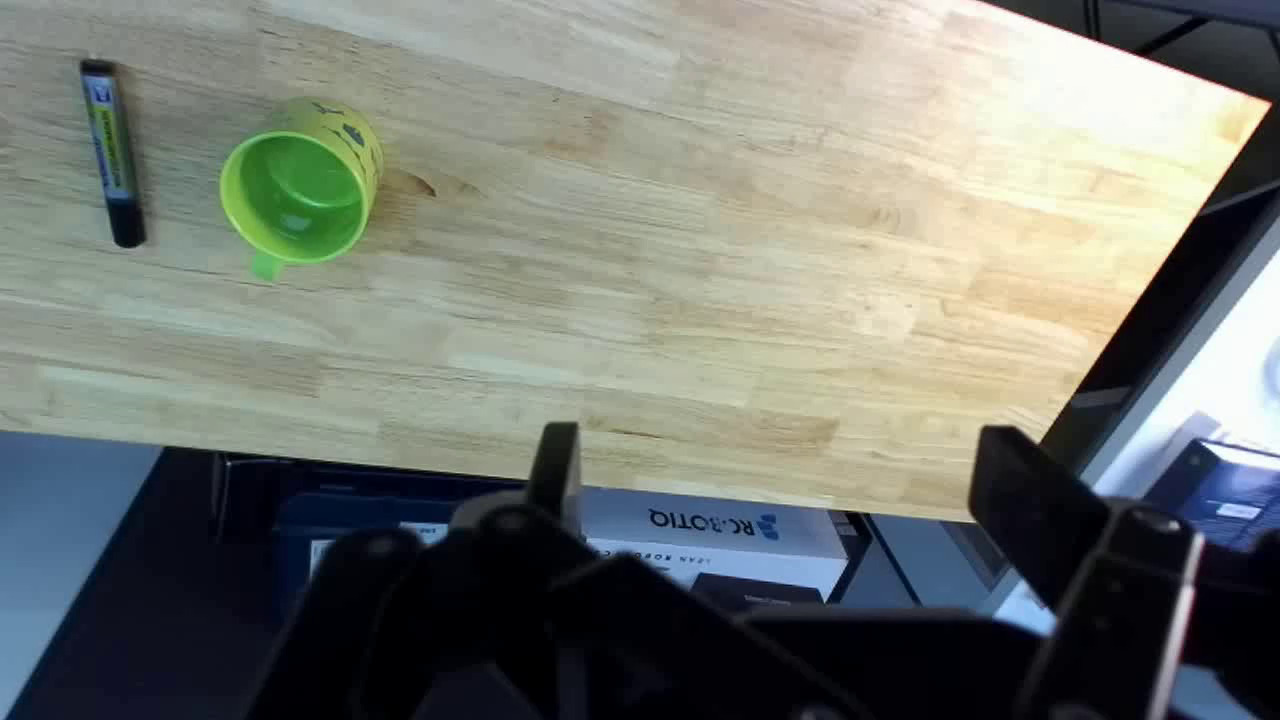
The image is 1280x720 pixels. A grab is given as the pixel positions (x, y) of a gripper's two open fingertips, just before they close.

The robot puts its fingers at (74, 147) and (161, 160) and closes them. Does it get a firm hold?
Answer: Yes

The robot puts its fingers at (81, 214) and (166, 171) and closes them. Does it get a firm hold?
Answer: Yes

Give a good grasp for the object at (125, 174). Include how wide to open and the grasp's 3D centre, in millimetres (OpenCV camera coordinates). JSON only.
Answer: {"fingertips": [[88, 154], [149, 162]], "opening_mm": 38, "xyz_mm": [-367, -144, 513]}

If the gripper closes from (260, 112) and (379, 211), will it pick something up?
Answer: Yes

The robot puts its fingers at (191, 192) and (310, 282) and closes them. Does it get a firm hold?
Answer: No

